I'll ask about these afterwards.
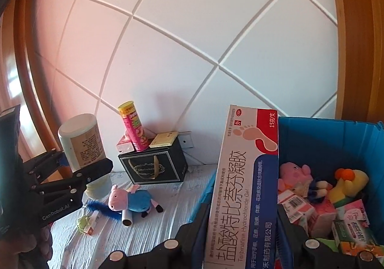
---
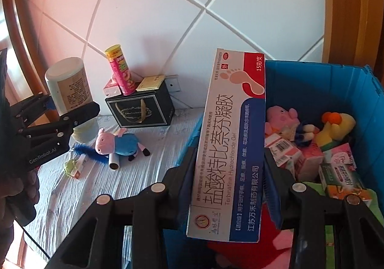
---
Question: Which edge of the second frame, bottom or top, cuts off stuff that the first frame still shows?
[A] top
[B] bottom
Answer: A

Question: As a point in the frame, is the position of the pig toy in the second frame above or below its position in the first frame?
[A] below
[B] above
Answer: B

